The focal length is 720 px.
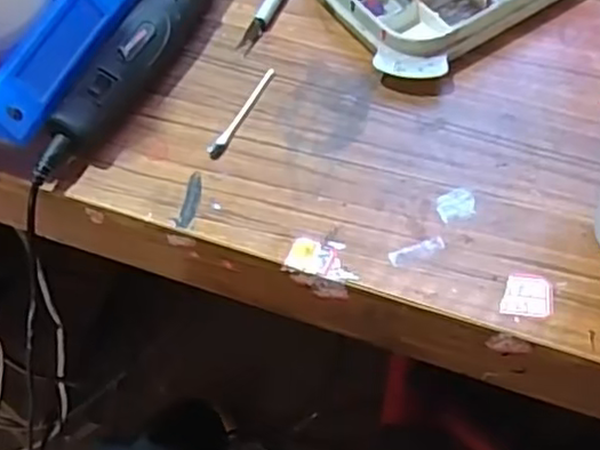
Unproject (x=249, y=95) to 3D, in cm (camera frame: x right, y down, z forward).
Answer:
(-2.5, -6.5, 36.4)

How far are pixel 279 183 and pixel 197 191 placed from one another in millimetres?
39

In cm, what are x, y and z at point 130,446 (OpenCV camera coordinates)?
(-11.3, 14.8, 47.2)

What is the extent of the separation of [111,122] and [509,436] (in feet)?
2.484

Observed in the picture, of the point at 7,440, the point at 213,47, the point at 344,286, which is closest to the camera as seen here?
the point at 344,286

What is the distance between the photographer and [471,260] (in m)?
0.310

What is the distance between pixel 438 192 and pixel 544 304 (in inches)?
2.71

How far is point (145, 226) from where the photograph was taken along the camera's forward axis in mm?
329

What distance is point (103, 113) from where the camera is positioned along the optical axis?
33.9cm

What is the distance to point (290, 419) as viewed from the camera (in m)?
1.014

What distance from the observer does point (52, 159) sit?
0.331 meters

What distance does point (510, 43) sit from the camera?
0.381m

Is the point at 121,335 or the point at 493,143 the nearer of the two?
the point at 493,143

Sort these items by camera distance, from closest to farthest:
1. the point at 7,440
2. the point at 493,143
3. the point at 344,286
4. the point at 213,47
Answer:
the point at 344,286 → the point at 493,143 → the point at 213,47 → the point at 7,440

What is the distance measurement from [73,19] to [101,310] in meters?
0.767

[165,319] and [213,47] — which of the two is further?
[165,319]

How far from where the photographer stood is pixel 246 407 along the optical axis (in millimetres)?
1031

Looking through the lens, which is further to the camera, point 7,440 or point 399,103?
point 7,440

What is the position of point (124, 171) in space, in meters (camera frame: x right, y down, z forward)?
(-0.084, -0.025, 0.342)

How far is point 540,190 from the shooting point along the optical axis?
329 mm

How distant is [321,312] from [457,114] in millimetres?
117

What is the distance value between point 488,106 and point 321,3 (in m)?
0.109

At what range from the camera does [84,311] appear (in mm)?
1056
